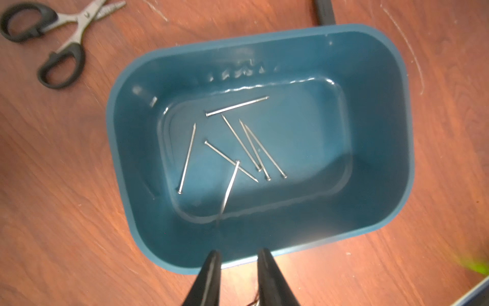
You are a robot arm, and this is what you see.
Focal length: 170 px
Estimate the straight-line distance from the gripper tips to the teal storage box at pixel (370, 80). I need it in millimetres. Return JSON.
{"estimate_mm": 188}
